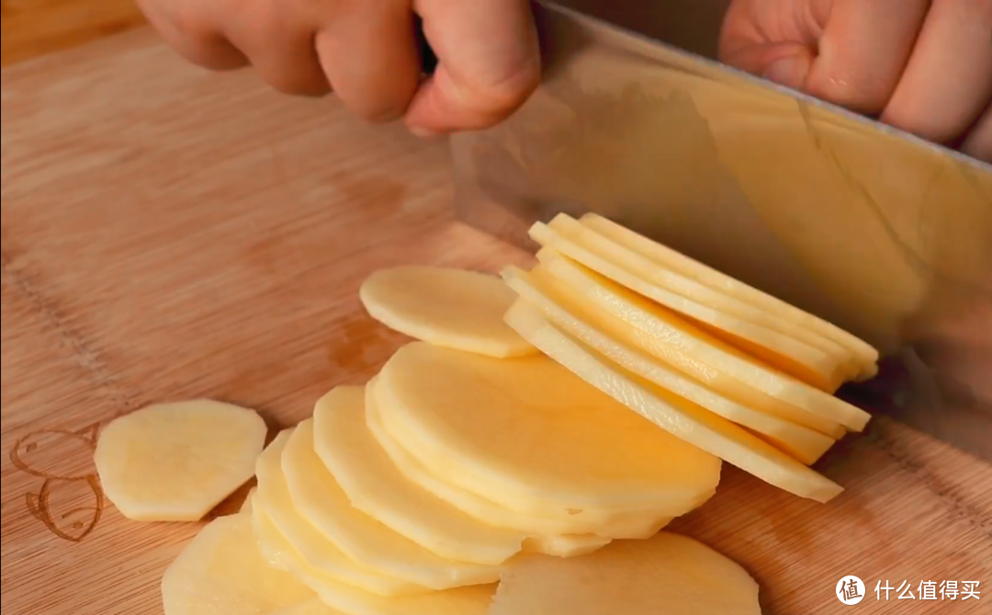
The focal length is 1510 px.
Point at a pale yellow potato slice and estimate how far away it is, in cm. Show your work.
Location: (535, 438)
Edges: (375, 386), (711, 494)
Apparent span = √((711 - 375)² + (494 - 386)²) = 353 px
Real span ≈ 7.1 cm
Depth = focal length · real span / apparent span = 1510 · 7.1 / 353 = 30.4 cm
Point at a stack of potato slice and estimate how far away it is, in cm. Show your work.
Location: (691, 348)
Edges: (509, 268), (860, 429)
Apparent span = √((860 - 509)² + (429 - 268)²) = 386 px
Real span ≈ 7.8 cm
Depth = focal length · real span / apparent span = 1510 · 7.8 / 386 = 30.5 cm
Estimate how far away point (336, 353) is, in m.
0.351
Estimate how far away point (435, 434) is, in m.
0.297
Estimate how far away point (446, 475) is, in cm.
29.7
